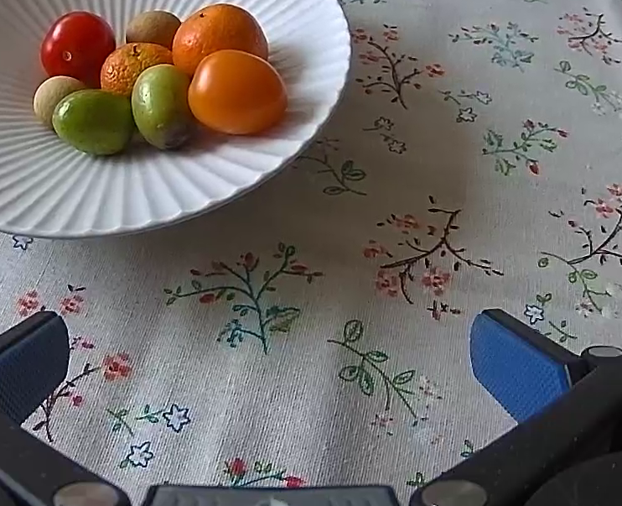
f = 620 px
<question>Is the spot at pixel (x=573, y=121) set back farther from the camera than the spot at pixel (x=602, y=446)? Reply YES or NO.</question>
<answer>YES</answer>
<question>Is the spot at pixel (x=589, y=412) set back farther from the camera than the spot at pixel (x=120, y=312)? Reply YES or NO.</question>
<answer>NO</answer>
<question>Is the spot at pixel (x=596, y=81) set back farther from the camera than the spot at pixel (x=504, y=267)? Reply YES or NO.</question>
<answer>YES</answer>
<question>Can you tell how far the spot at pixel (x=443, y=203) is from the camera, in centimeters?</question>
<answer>26.2</answer>
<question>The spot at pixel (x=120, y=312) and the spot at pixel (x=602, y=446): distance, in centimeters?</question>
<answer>18.1</answer>
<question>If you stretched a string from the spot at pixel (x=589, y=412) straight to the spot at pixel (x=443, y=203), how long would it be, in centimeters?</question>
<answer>19.2</answer>
